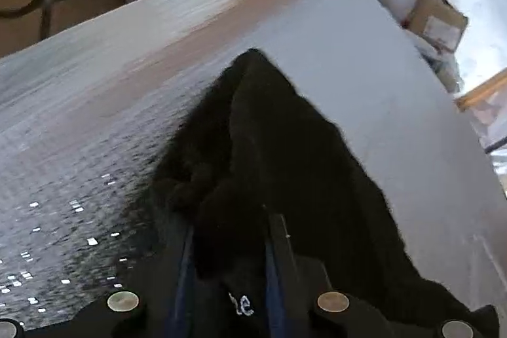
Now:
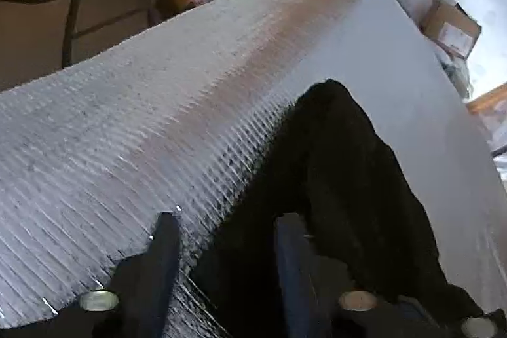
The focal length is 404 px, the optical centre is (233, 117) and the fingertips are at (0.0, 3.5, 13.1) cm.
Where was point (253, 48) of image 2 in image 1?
[185, 30]
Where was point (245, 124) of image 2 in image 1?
[157, 100]
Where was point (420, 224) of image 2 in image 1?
[380, 214]
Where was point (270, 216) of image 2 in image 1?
[193, 196]
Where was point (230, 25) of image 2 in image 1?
[167, 11]
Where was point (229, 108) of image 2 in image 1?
[141, 85]
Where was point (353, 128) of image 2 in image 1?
[272, 95]
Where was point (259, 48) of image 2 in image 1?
[191, 29]
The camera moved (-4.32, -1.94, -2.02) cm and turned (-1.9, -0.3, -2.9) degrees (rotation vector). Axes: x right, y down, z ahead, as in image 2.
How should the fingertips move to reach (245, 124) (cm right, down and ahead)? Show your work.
In image 1: (157, 100)
Lens distortion: small
With the camera's turn undone = (157, 100) rotated by (1.9, 0.3, 2.9) degrees = (160, 83)
Shift in x = 160 - 245 = -85 px
Pixels from centre = 160 - 233 = -73 px
Depth = (focal length * move right - pixels from centre * move ahead) / shift = (404 * (-4.32) - (-73) * (-2.02)) / (-85) = (-1745.28 - 147.46) / (-85) = -1892.74 / (-85) = 22.3 cm
Right of the camera = (x - centre x) * depth / focal length = (245 - 233) * 22.3 / 404 = 0.7 cm
Down from the camera = (y - centre y) * depth / focal length = (124 - 117) * 22.3 / 404 = 0.4 cm
From the fingertips = (right, down, depth) - fingertips = (0.7, 0.4, 22.3) - (0.0, 3.5, 13.1) = (0.7, -3.1, 9.2) cm
Between the fingers? no
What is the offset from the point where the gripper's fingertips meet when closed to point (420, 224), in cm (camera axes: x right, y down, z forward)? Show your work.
In image 1: (380, 214)
Lens distortion: too large to triangulate
Depth by eye ~ 24.5 cm
Right of the camera ~ 12.7 cm
Down from the camera ~ 7.2 cm
From the fingertips = (right, down, depth) - fingertips = (12.7, 7.2, 24.5) - (0.0, 3.5, 13.1) = (12.7, 3.7, 11.4) cm
Between the fingers? no
